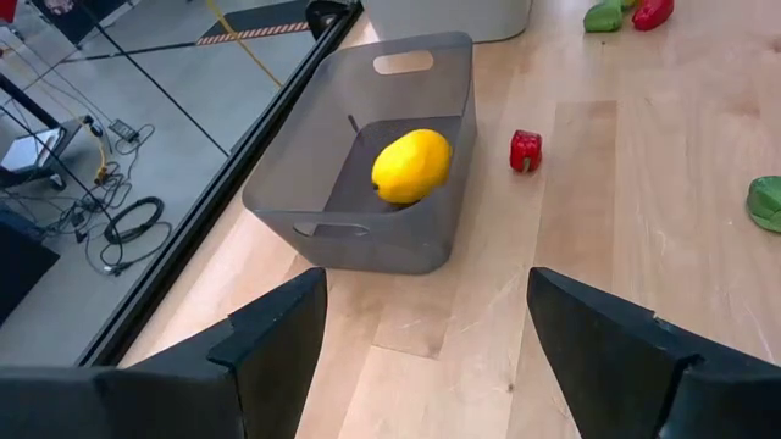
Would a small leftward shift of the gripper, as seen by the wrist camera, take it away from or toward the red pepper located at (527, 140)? Away from.
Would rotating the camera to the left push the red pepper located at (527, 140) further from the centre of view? Yes.
